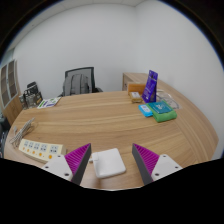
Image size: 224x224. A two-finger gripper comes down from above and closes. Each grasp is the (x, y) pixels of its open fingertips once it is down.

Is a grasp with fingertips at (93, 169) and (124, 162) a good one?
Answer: Yes

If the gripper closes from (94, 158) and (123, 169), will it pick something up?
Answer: No

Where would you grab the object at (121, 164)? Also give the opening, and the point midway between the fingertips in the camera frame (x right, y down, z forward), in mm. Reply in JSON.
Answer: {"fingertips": [[92, 167], [123, 160]], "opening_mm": 90, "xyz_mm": [-11, 149, 216]}

